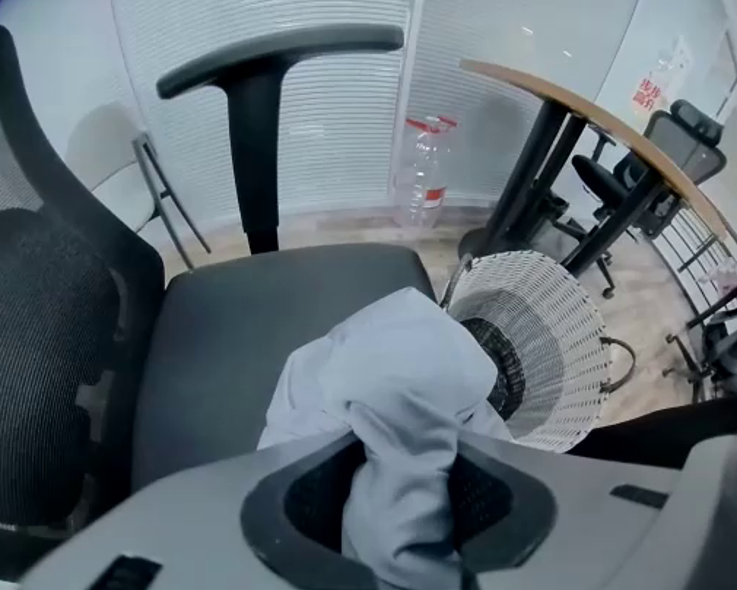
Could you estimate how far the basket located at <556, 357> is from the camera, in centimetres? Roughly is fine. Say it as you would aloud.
forty-two centimetres

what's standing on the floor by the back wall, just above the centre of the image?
a large clear plastic bottle

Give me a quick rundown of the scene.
A gripper is holding a piece of light grey-blue cloth over the seat of a black office chair, with a white woven basket beside it. Behind are a wooden-topped table with dark legs, more chairs and a large clear plastic bottle on the floor. The room has a light wood-look floor and pale walls with a horizontally striped panel.

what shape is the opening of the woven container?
Its opening is round.

